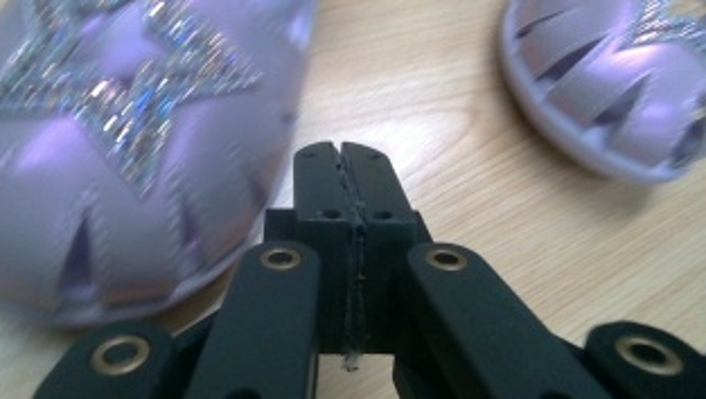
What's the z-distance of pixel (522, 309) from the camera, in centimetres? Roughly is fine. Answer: It's 7 centimetres away.
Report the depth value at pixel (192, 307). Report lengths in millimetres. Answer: Around 102 millimetres.
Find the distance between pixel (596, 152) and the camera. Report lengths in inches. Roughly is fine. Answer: It's roughly 6 inches from the lens.
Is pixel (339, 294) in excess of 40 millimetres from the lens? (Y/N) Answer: Y
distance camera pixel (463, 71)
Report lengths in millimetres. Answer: Roughly 178 millimetres.
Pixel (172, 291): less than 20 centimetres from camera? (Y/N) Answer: Y
